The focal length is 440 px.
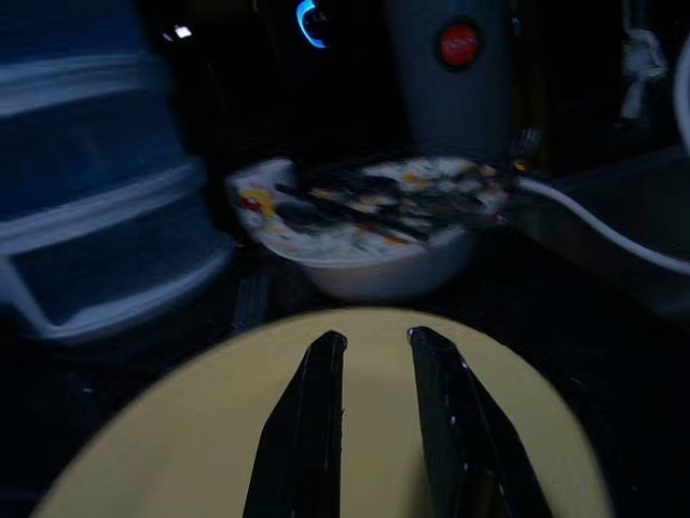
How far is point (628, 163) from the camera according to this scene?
50.5cm

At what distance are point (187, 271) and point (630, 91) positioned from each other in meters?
0.559

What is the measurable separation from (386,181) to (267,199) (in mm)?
157

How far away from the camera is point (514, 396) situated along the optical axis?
177mm

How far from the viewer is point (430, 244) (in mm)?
267

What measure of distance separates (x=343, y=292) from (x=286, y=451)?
0.228 m

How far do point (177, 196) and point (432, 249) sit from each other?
25.5 centimetres

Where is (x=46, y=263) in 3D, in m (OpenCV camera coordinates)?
(-0.263, 0.004, 0.377)

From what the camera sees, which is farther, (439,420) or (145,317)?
(145,317)

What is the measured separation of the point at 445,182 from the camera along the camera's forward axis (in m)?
0.334

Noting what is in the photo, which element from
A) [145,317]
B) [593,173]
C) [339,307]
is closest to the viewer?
[339,307]

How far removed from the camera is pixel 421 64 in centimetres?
43.2

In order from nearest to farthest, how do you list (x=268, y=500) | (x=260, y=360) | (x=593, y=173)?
1. (x=268, y=500)
2. (x=260, y=360)
3. (x=593, y=173)

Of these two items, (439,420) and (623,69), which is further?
(623,69)

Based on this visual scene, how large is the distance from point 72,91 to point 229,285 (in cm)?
20.4

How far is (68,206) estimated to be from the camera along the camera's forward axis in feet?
1.164

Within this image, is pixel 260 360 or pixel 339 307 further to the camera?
pixel 339 307

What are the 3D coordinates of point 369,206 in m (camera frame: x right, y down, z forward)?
(0.017, -0.040, 0.338)

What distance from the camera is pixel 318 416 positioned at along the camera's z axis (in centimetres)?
7.6

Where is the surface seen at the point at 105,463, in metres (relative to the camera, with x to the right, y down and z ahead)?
(-0.118, 0.099, 0.210)

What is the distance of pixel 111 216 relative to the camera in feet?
1.191

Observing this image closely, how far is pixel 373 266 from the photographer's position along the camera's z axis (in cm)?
27.3

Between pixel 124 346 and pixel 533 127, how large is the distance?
0.487 m
